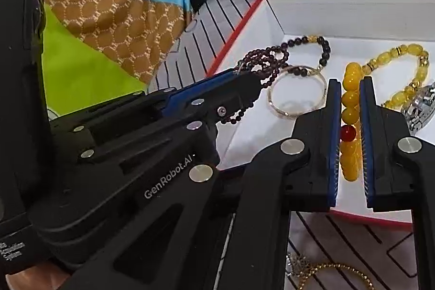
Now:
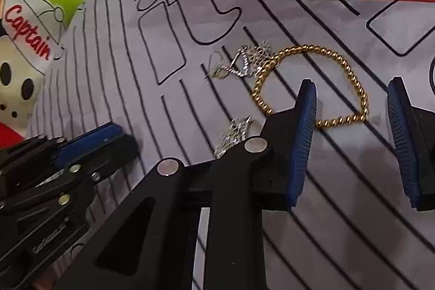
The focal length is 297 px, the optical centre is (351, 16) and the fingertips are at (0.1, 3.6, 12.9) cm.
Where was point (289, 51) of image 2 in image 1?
[326, 266]
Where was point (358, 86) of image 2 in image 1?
out of view
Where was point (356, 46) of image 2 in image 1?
[377, 267]
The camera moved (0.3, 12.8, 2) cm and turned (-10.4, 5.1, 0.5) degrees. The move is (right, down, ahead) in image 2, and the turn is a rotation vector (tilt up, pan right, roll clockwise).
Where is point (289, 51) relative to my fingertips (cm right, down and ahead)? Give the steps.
Same point in image 1: (326, 266)
Lens distortion: too large to triangulate
Depth ≈ 16.3 cm
Right of the camera = (x - centre x) · depth / focal length = (289 - 351) · 16.3 / 297 = -3.4 cm
Down from the camera = (y - centre y) · depth / focal length = (51 - 16) · 16.3 / 297 = 1.9 cm
From the fingertips = (right, down, depth) - fingertips = (-3.4, 1.9, 16.3) - (0.1, 3.6, 12.9) = (-3.5, -1.7, 3.4) cm
If I closed now, would that point be between the fingertips? no
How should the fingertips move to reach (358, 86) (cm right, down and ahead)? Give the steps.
Same point in image 1: out of view, so can't triangulate
Depth ≈ 14.4 cm
Right of the camera = (x - centre x) · depth / focal length = (358 - 351) · 14.4 / 297 = 0.3 cm
Down from the camera = (y - centre y) · depth / focal length = (86 - 16) · 14.4 / 297 = 3.4 cm
From the fingertips = (right, down, depth) - fingertips = (0.3, 3.4, 14.4) - (0.1, 3.6, 12.9) = (0.2, -0.2, 1.5) cm
If I closed now, would that point be between the fingertips? maybe
